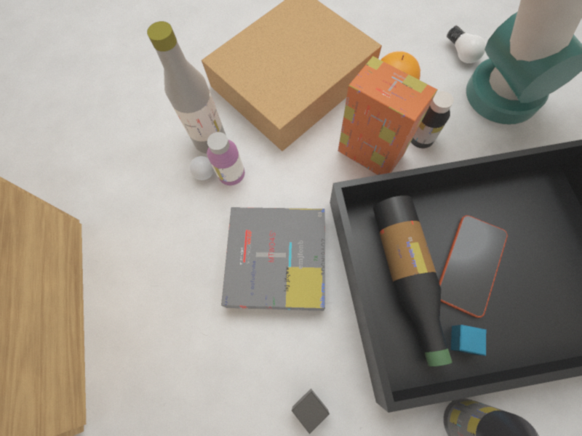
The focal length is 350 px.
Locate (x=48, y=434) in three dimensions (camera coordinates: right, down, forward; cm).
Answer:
(-28.5, 25.5, 40.6)

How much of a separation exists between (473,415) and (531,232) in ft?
0.982

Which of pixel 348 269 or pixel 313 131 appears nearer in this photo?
pixel 348 269

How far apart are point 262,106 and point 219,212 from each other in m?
0.188

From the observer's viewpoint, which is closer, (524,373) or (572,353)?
(524,373)

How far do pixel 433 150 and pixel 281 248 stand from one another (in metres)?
0.320

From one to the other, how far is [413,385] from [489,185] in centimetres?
33.9

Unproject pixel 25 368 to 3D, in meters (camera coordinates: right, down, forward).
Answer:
(-0.304, 0.173, 0.396)

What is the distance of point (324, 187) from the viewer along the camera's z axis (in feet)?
1.915

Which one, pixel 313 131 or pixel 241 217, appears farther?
pixel 313 131

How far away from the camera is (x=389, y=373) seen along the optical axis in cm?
47.9

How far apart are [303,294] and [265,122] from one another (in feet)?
0.937

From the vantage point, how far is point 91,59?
2.300 feet

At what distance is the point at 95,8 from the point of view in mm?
751

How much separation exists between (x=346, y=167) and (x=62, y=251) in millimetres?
462

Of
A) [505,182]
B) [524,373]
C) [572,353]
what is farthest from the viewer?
[505,182]

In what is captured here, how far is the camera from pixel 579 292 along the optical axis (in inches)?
19.94

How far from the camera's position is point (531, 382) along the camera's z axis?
405 mm

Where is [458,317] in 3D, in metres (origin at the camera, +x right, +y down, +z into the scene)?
(0.243, 0.144, 0.501)

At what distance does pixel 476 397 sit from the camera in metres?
0.468

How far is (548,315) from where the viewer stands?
497 millimetres

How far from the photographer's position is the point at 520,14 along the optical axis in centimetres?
45.8

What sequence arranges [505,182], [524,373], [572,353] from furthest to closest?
[505,182] > [572,353] > [524,373]
